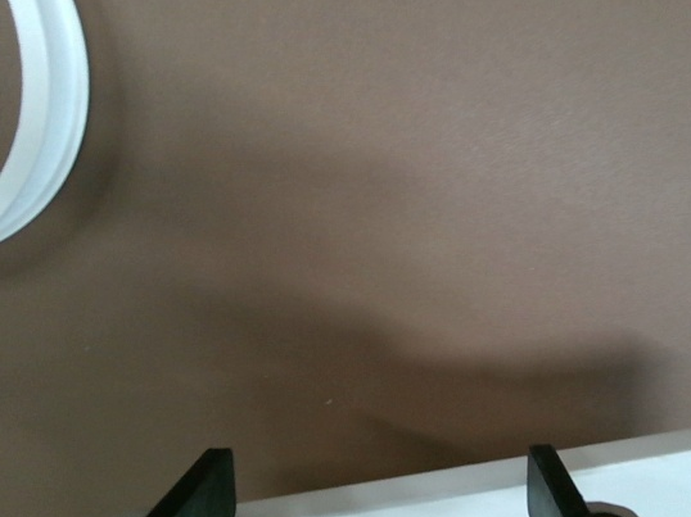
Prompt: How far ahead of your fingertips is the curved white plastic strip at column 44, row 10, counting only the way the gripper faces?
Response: approximately 0.9 centimetres

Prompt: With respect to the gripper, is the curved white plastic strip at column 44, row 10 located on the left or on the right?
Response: left

